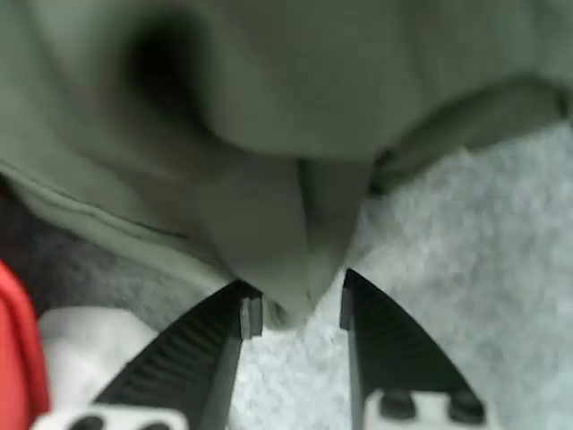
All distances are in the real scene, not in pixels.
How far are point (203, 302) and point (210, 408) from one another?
0.033m

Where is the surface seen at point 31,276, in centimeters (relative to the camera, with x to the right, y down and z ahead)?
(-7.7, 1.8, 12.3)

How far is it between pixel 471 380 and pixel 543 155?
3.67 inches

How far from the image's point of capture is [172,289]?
0.130m

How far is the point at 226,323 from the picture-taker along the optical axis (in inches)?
4.17

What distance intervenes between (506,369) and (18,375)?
0.534 feet

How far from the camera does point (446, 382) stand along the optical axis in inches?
3.30

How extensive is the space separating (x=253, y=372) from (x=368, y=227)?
0.071 meters

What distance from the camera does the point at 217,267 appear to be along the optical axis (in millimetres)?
118

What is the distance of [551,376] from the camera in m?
0.162

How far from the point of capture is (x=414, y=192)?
0.389 feet

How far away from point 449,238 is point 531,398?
0.307 ft

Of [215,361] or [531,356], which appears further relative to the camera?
[531,356]

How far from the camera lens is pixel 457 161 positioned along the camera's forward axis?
0.115m

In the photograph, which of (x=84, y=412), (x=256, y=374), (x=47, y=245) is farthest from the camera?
(x=256, y=374)

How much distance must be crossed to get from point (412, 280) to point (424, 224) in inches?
0.85

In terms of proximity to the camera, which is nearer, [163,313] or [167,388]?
[167,388]

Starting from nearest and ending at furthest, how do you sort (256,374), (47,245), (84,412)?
(84,412) < (47,245) < (256,374)

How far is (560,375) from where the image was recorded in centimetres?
16.2

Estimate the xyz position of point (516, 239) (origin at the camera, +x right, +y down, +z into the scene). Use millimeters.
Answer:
(73, 7, 129)

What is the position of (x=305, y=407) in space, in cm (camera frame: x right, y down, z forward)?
(0.8, 7.5, 16.0)

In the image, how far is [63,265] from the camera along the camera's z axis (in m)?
0.123
